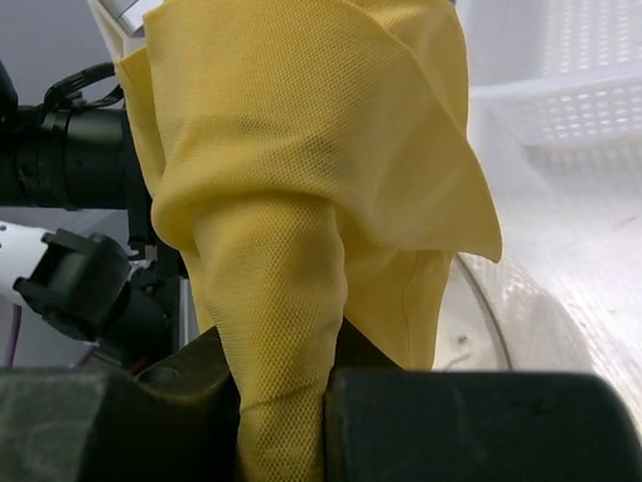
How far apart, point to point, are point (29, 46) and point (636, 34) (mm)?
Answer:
About 642 mm, straight-line.
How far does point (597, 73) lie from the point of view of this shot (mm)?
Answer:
Estimated at 308 mm.
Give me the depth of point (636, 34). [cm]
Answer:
Around 43.5 cm.
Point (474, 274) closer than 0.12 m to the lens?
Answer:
no
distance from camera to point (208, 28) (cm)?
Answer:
Somewhere near 8.0 cm.
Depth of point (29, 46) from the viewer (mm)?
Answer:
The camera is 567 mm from point (29, 46).
